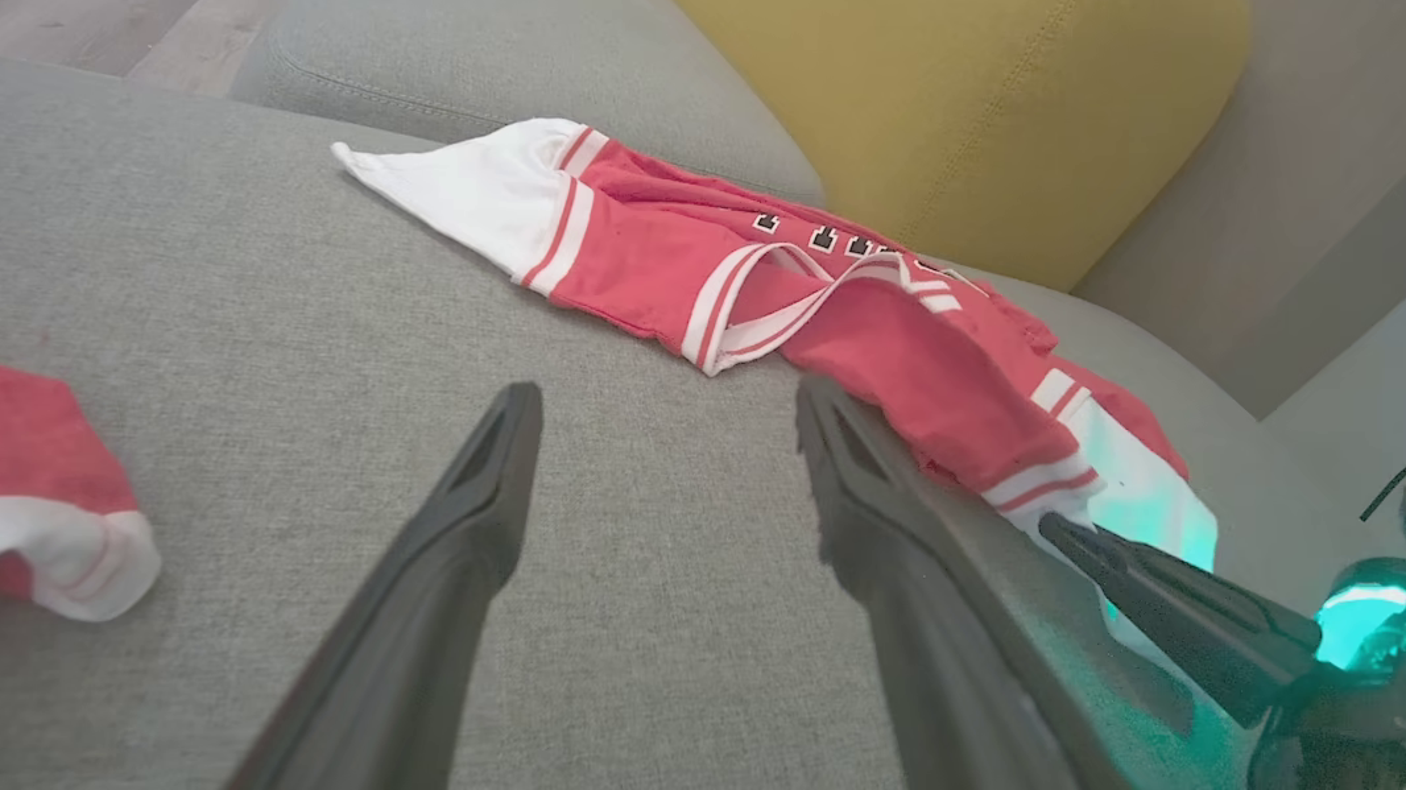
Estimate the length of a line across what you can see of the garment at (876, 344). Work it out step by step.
Physical size ≈ 39.3 cm
Edges: (461, 142), (1201, 502)
Apparent size = √((1201 − 461)² + (502 − 142)²) = 823 px
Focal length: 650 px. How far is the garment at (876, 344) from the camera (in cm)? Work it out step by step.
Distance = focal length × physical size / apparent size = 650 × 39.3 / 823 = 31.0 cm
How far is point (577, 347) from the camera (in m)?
0.258
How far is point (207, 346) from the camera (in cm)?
19.9
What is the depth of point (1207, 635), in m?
0.193
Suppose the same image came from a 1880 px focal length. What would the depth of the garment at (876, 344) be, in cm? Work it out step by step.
Distance = focal length × physical size / apparent size = 1880 × 39.3 / 823 = 89.8 cm
